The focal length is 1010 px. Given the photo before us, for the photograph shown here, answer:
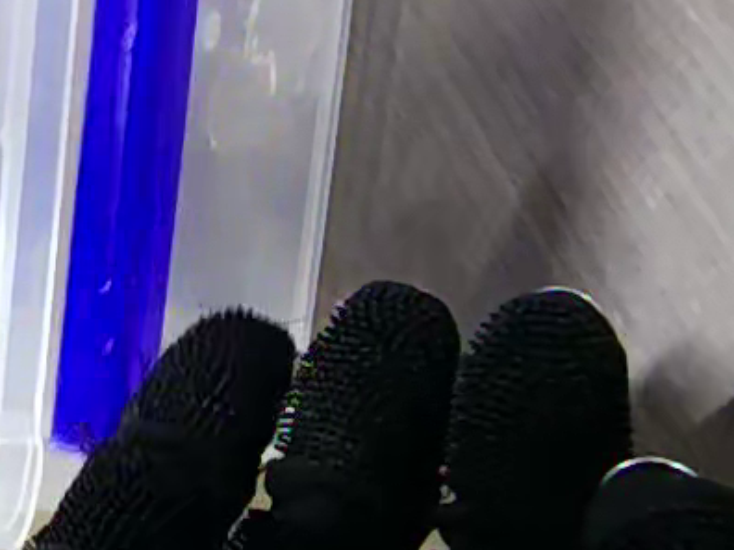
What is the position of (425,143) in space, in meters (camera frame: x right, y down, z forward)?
(0.008, -0.020, 0.163)

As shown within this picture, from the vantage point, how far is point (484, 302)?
0.500ft

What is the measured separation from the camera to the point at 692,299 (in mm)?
126

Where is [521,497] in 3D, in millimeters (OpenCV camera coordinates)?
(15, 23, 112)

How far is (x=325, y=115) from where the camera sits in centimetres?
18.4

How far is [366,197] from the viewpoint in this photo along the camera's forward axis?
175mm

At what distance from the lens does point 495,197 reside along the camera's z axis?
0.496ft

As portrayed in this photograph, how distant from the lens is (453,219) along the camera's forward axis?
0.519 ft

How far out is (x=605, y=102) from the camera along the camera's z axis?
5.41 inches

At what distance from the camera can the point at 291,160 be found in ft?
0.608

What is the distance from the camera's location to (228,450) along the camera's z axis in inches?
4.58
